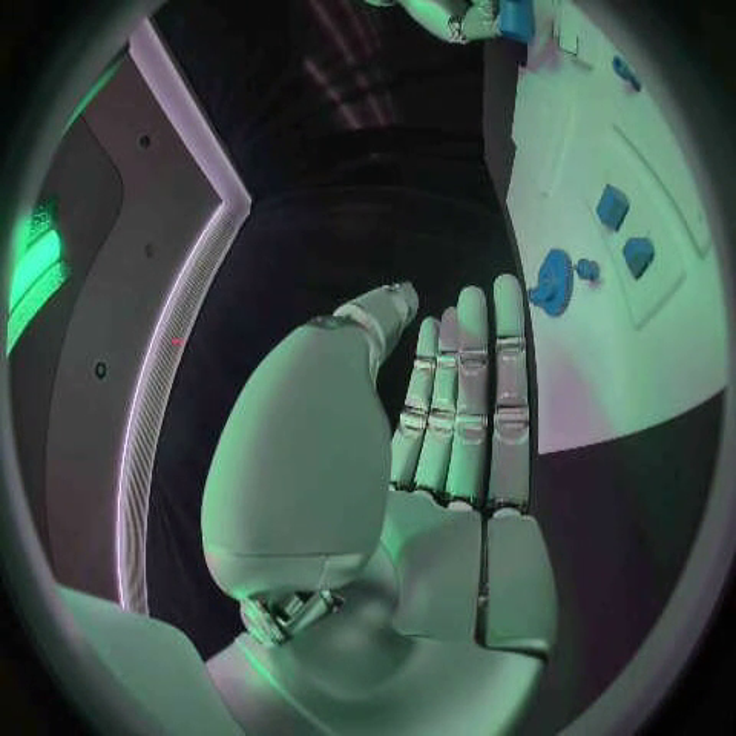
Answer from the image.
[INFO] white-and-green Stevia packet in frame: NO
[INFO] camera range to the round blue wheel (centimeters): 16.8
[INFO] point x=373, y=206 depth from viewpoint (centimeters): 87.7
